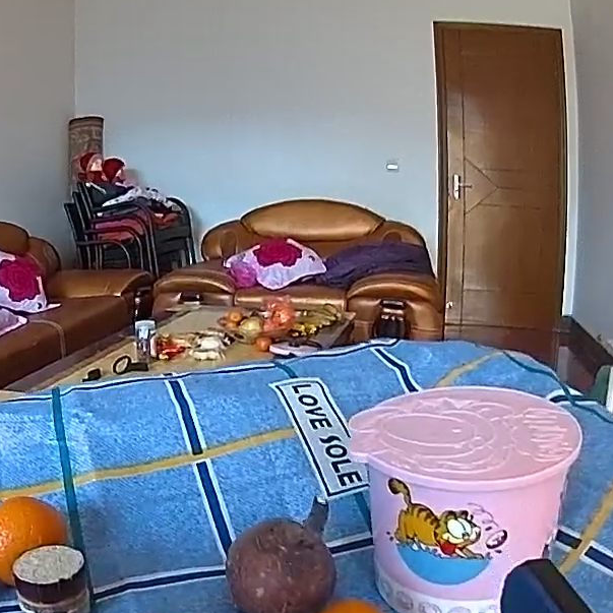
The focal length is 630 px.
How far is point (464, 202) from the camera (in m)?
3.873
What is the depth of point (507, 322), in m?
4.023
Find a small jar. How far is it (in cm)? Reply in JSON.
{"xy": [53, 586], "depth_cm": 25.3}
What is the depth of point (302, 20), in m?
3.752
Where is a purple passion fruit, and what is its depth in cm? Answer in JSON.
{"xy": [282, 572], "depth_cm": 24.9}
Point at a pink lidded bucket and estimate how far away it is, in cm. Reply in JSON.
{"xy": [463, 500], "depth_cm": 22.7}
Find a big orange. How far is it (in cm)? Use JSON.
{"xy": [19, 539], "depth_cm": 27.8}
